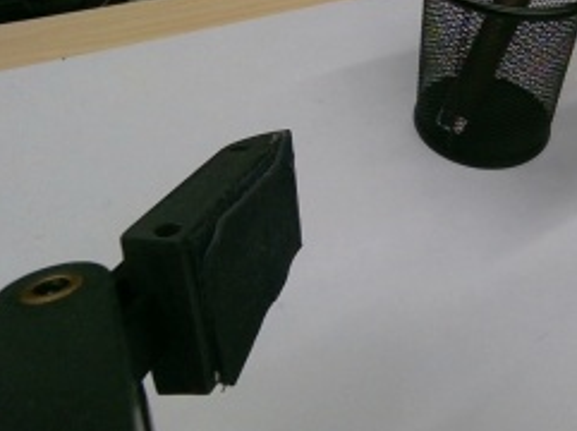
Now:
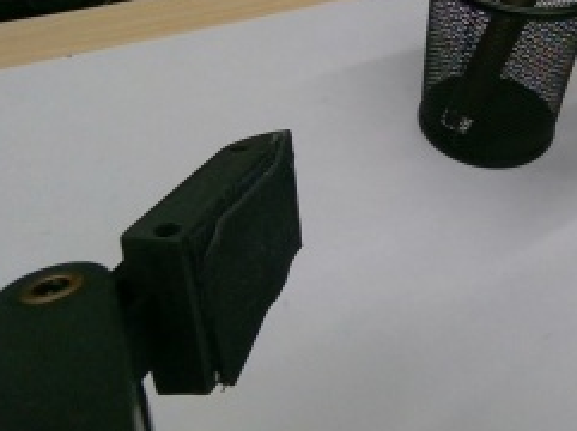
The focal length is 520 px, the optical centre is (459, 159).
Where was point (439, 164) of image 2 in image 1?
[434, 164]
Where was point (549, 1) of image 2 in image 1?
[543, 1]
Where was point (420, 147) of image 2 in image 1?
[415, 147]
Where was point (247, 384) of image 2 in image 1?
[247, 384]
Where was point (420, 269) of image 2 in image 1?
[415, 269]
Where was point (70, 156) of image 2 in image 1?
[66, 159]
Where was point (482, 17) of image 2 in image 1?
[476, 18]
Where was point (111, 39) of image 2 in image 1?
[106, 41]
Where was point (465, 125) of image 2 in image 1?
[460, 126]
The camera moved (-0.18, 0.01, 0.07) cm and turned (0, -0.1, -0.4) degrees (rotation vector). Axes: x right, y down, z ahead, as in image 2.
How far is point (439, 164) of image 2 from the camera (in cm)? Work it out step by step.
In image 1: (434, 164)
Lens distortion: small
With the camera's turn undone = (434, 164) rotated by (0, 0.1, 0.4) degrees = (435, 164)
Parallax in x = 435 − 439 = -4 px, too small to triangulate
Depth by eye ≈ 28.6 cm
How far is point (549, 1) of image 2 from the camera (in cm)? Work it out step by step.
In image 1: (543, 1)
Lens distortion: small
With the camera's turn undone = (543, 1) rotated by (0, 0.1, 0.4) degrees = (545, 2)
Parallax in x = 545 − 549 = -4 px, too small to triangulate
Depth by eye ≈ 28.1 cm
